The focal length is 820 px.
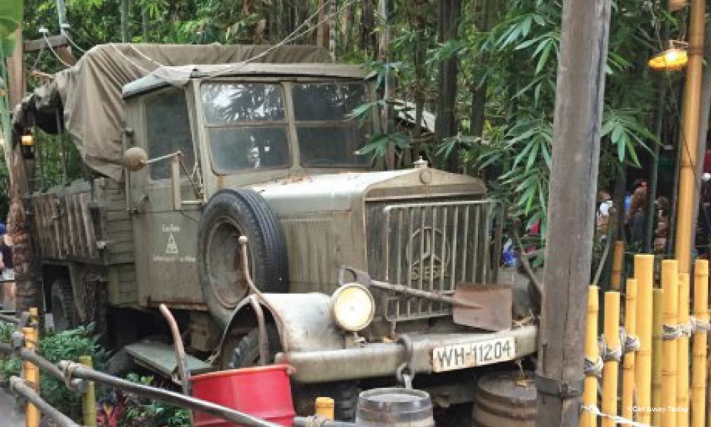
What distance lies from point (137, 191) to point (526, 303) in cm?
335

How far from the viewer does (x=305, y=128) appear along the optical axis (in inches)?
232

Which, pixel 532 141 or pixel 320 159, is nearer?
pixel 532 141

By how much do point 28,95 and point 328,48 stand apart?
125 inches

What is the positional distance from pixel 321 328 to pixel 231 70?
89.8 inches

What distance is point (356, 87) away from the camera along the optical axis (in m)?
6.29

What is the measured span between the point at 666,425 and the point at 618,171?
2.01m

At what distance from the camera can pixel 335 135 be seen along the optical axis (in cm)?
603

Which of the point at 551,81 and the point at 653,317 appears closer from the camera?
the point at 653,317

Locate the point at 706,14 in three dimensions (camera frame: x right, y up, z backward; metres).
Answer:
(2.26, 1.28, -5.29)

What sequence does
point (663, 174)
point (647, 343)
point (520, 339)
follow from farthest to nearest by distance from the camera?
point (663, 174)
point (520, 339)
point (647, 343)

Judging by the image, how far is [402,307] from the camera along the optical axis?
15.5 ft

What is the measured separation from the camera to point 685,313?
3.99 meters

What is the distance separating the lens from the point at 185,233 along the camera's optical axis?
5.96 m

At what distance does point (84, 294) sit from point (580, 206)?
19.3ft

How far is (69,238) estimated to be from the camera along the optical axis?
7.61 m

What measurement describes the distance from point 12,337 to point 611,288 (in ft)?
12.5

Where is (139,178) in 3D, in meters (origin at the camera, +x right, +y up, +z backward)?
(-1.73, 0.28, -6.61)

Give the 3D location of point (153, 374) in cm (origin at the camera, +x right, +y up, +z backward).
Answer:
(-167, -133, -679)

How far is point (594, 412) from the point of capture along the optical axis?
3256mm

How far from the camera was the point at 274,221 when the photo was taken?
488cm

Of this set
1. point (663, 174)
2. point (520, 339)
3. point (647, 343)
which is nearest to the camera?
point (647, 343)

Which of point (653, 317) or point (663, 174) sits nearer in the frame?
point (653, 317)
